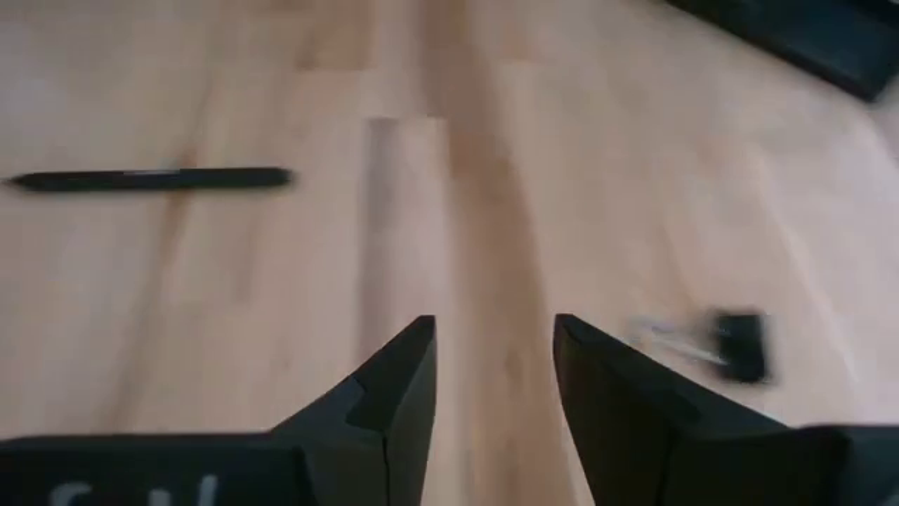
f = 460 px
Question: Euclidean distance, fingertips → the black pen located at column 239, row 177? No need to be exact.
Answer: 18 centimetres

